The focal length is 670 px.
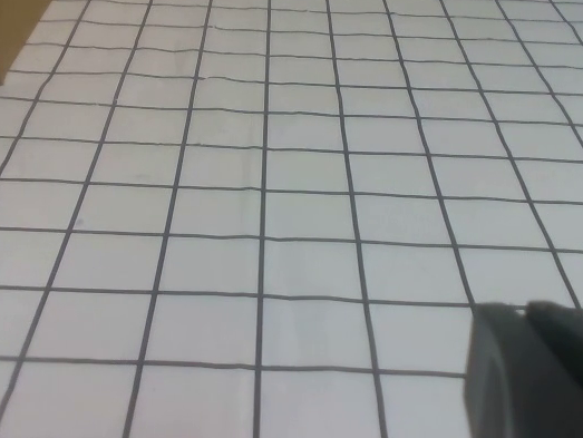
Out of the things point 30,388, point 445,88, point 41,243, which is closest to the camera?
point 30,388

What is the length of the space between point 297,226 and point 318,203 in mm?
22

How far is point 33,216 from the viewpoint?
1.092 ft

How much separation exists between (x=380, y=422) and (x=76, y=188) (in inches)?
7.81

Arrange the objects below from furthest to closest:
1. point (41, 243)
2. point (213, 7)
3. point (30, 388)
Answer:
point (213, 7), point (41, 243), point (30, 388)

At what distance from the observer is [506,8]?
556 mm

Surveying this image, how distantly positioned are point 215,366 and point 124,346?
3.9 centimetres

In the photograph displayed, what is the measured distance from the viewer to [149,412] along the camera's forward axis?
0.251 meters

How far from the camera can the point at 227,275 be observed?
308 mm

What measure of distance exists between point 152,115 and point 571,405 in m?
0.359

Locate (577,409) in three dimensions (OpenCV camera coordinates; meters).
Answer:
(0.033, 0.022, 0.080)

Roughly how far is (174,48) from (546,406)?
1.438ft

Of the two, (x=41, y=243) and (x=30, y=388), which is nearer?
(x=30, y=388)

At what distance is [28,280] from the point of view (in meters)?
0.300

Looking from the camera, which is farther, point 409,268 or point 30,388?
point 409,268

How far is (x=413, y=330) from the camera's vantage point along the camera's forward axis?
0.952ft

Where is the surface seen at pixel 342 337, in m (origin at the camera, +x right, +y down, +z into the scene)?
(0.022, 0.050, 0.284)

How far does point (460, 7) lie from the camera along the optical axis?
0.554 metres

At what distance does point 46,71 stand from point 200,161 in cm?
14.7

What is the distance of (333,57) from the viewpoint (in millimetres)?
479

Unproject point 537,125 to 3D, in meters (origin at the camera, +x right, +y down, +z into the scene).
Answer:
(0.150, -0.057, 0.422)

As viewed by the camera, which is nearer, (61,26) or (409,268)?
(409,268)

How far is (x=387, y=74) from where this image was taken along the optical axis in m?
0.464
